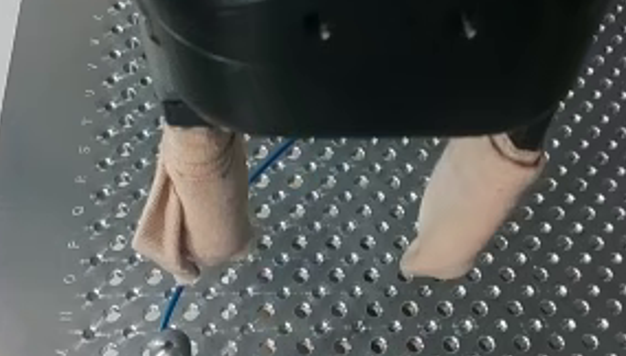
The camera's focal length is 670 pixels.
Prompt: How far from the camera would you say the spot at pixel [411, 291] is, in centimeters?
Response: ~37.0 cm

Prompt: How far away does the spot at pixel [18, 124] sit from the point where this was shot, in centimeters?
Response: ~39.0 cm

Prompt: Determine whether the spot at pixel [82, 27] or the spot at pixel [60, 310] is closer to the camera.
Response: The spot at pixel [60, 310]

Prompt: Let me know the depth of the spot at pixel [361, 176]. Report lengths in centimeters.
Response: ~40.3 cm

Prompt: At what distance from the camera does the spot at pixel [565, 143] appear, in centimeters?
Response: ~43.6 cm

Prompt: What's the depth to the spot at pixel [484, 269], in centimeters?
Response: ~38.3 cm

